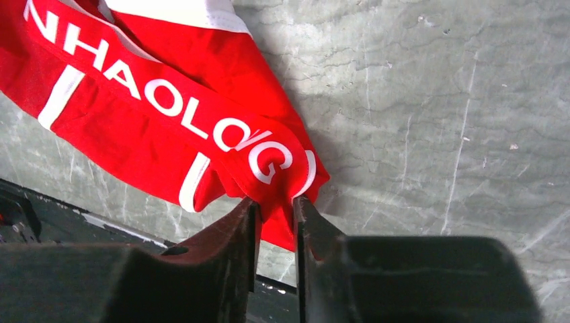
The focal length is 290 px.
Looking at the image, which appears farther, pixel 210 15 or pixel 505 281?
pixel 210 15

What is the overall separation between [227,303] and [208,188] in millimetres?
92

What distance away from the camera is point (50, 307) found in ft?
0.097

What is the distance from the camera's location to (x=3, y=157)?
13.00 inches

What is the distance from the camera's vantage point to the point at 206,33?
0.138 m

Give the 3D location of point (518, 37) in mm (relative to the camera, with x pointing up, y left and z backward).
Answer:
(46, -86, -108)

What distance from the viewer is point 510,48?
0.110 meters

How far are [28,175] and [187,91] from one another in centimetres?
29.9

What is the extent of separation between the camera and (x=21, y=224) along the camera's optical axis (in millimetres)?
359

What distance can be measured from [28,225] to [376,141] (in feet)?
1.411

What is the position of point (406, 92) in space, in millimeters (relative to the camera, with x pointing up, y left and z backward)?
(31, -53, -132)

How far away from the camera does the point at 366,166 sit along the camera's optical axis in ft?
0.505

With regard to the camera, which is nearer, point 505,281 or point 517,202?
point 505,281

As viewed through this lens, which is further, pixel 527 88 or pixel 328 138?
pixel 328 138

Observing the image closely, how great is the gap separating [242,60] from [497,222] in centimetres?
14.5

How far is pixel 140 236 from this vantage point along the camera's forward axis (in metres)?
0.275

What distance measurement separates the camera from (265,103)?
5.77 inches
